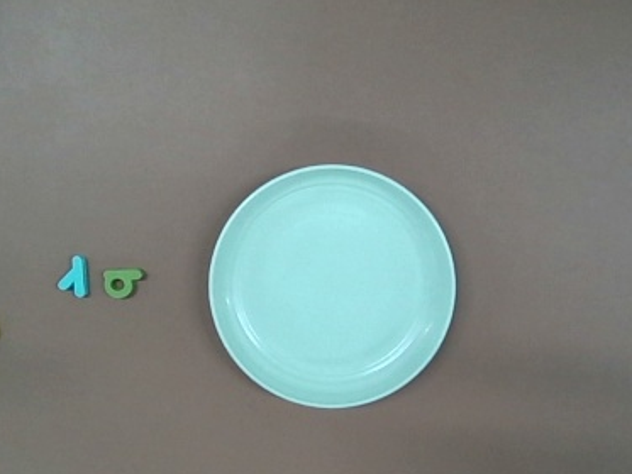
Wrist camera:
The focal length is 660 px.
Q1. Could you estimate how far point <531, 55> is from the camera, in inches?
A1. ~21.0 in

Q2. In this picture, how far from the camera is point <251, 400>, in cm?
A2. ~56.2 cm

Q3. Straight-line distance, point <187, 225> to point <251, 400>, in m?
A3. ~0.160 m

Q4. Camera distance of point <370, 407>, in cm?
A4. ~55.8 cm

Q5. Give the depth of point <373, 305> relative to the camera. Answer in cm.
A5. ~54.8 cm

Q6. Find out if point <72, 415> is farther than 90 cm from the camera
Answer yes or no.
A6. No

